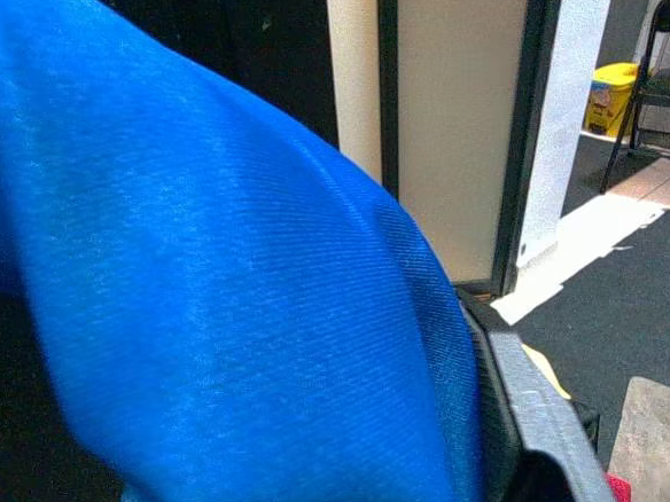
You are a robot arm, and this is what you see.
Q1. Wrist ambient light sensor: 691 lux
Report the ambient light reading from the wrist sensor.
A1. The wrist ambient light sensor reads 691 lux.

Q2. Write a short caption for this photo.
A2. Blue cloth draped close to the camera indoors

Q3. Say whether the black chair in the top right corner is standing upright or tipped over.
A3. The black chair is standing upright.

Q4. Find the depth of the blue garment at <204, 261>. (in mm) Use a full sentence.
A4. The distance between the camera and the blue garment at <204, 261> comes out to 58mm.

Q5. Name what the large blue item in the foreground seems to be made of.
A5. Finely ribbed fabric

